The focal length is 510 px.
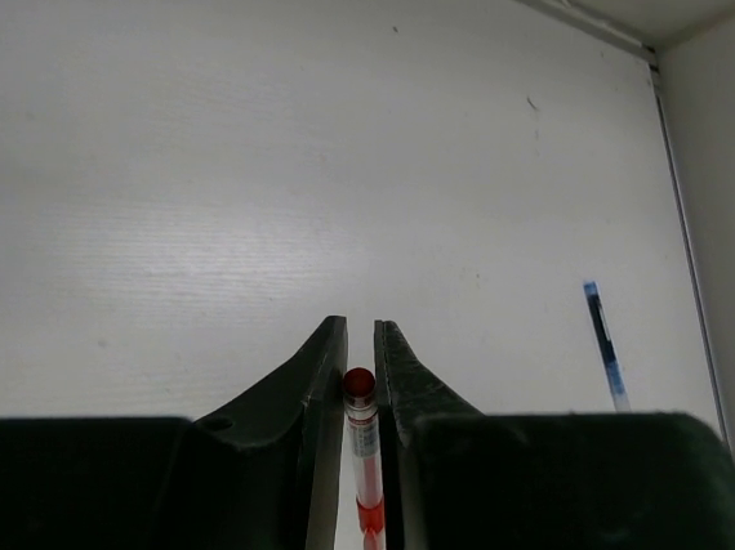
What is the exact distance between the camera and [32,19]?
0.275m

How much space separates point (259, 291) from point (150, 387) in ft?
0.269

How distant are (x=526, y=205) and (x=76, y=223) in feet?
1.186

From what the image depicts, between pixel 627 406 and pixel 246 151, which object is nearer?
pixel 246 151

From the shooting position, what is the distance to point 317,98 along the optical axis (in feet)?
1.192

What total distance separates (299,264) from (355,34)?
7.68 inches

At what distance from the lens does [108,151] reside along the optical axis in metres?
0.283

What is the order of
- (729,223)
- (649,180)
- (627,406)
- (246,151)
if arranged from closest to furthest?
(246,151) < (627,406) < (649,180) < (729,223)

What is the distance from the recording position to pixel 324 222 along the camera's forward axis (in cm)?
34.7

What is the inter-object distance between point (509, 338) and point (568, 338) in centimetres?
7.7

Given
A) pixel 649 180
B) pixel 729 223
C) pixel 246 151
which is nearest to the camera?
pixel 246 151

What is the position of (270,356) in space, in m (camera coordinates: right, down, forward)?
(-0.059, 0.050, 0.310)

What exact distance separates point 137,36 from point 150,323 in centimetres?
17.3

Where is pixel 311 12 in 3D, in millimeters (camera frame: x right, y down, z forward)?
(-42, -196, 374)

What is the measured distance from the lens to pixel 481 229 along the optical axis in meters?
0.427

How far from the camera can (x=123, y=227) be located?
0.279 meters

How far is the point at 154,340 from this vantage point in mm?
277

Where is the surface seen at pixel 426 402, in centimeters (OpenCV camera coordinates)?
(1.0, 2.1, 8.4)

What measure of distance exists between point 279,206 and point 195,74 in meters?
0.097

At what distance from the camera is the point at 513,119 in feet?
1.570

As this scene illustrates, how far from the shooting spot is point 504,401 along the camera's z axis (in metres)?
0.405

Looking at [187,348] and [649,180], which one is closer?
[187,348]

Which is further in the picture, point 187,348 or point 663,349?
point 663,349
